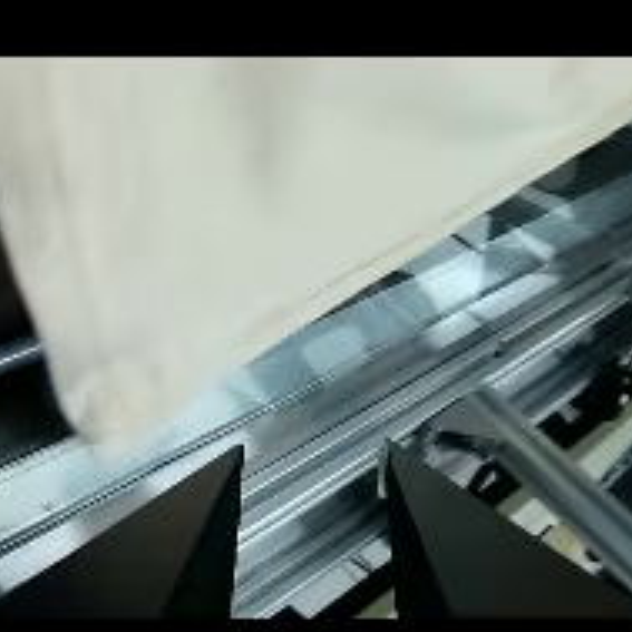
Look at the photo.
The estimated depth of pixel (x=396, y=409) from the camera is 393 millimeters.
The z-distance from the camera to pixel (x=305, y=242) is 234 millimeters.
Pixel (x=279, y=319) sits 252 millimeters from the camera.
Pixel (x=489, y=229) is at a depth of 328 millimeters.
